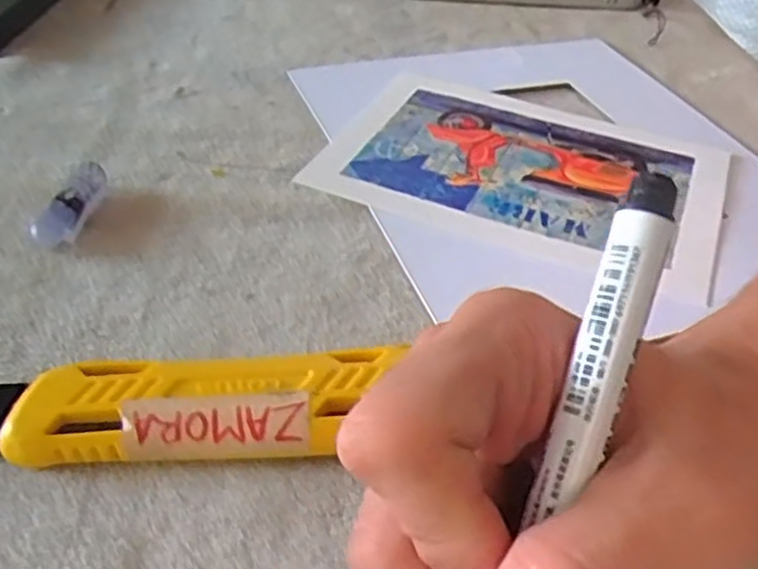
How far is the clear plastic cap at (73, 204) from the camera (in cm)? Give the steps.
Edges: (102, 167), (39, 244)
Actual size ≈ 3.7 cm
Apparent size = √((102 − 39)² + (244 − 167)²) = 99 px
Focal length ≈ 760 px
Depth = focal length × actual size / apparent size = 760 × 3.7 / 99 = 28.4 cm
